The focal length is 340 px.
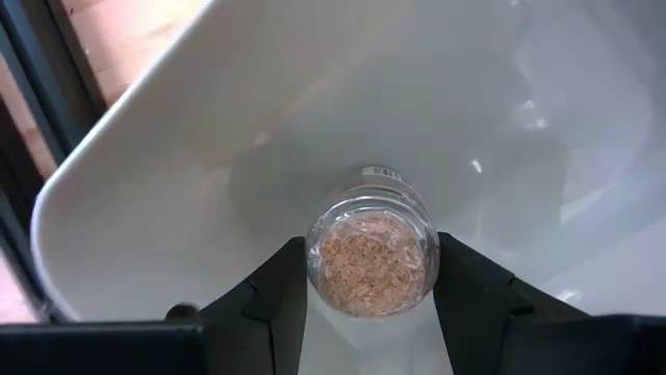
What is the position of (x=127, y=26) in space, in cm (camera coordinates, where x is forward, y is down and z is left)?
(14.4, -7.1, 9.0)

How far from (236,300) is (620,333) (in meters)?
0.059

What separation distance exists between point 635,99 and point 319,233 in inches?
4.72

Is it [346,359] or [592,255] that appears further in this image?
[346,359]

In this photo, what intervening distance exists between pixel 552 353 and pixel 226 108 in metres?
0.127

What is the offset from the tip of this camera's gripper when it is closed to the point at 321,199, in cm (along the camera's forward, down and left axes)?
(3.6, -1.5, 1.7)

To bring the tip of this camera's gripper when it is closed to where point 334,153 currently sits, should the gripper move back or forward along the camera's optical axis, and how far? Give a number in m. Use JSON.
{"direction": "forward", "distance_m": 0.030}

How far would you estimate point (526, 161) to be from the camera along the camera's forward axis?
0.127 m

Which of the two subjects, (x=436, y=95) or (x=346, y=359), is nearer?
(x=436, y=95)

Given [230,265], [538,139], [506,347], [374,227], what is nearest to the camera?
[506,347]

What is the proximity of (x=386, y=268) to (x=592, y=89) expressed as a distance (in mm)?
101

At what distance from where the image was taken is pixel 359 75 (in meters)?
0.129

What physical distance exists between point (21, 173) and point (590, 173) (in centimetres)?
25.8

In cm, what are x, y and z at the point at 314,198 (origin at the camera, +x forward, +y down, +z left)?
(14.6, 0.3, 0.9)

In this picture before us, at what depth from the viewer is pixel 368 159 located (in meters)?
0.137

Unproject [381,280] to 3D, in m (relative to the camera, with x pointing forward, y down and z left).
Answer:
(0.086, 0.023, -0.012)

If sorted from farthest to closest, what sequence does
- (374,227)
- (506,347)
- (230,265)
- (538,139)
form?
(230,265) > (538,139) > (374,227) > (506,347)

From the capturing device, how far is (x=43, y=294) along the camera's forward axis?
6.82 inches

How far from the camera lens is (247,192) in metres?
0.149

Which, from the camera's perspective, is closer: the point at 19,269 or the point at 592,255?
the point at 592,255

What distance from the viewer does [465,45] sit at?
0.120m

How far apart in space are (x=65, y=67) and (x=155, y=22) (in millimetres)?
46

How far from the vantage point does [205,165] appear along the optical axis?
141 millimetres

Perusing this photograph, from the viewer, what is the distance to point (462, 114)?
0.414ft

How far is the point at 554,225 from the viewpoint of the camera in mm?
133

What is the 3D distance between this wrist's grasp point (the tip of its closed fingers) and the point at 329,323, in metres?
0.069

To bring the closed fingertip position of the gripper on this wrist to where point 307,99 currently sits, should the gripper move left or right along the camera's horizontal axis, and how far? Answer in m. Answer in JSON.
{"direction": "left", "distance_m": 0.022}
